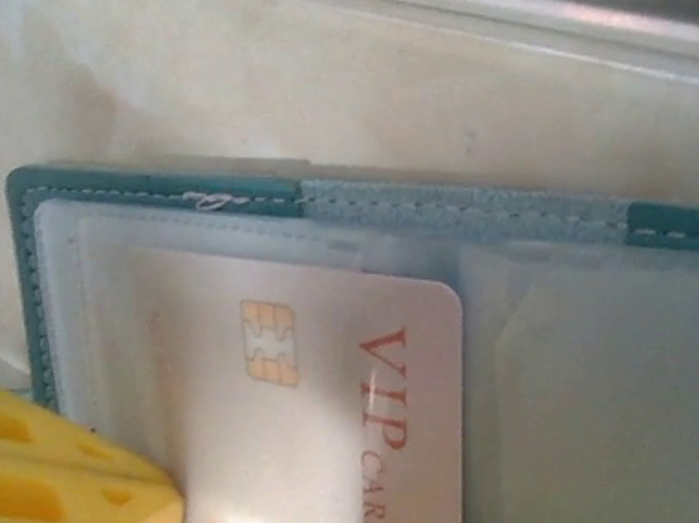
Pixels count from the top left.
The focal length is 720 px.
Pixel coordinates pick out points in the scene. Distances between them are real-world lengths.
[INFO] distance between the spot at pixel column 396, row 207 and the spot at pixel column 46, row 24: 6.6 cm
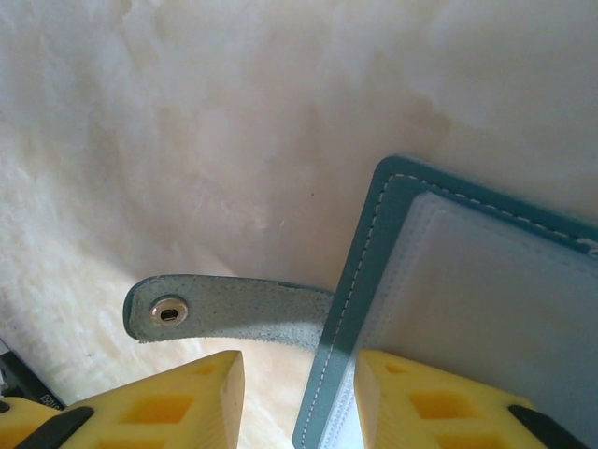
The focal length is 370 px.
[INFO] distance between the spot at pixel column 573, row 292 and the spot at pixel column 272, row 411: 10.5 cm
